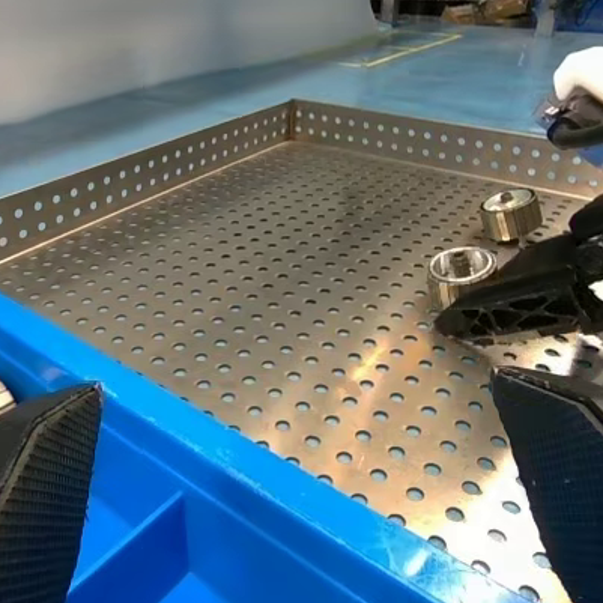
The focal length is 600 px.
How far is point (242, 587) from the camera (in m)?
0.170
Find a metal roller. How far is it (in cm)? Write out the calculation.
Location: (512, 215)
Endpoints: (481, 221), (540, 209)
Size in the image = √((540 - 481)² + (221 - 209)²) = 60 px
True size ≈ 4.1 cm
Distance from the camera = focal length · true size / size in the image = 600 · 4.1 / 60 = 41.0 cm
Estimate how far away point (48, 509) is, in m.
0.079
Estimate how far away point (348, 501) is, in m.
0.142
